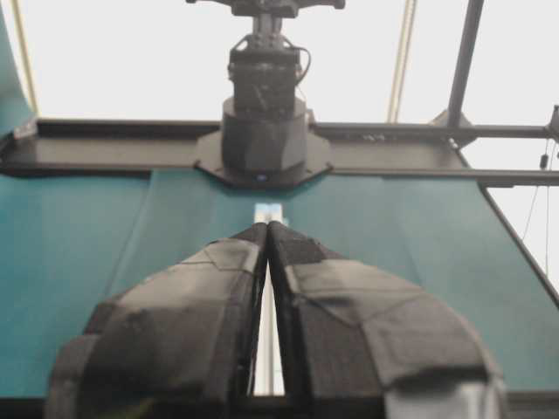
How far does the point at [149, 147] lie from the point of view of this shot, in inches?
34.8 in.

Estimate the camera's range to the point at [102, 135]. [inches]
36.3 in.

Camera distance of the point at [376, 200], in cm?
72.6 cm.

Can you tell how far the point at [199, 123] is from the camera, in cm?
93.1 cm.

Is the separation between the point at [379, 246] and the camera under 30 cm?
No.

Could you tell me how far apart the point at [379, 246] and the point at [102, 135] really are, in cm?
52.2 cm.

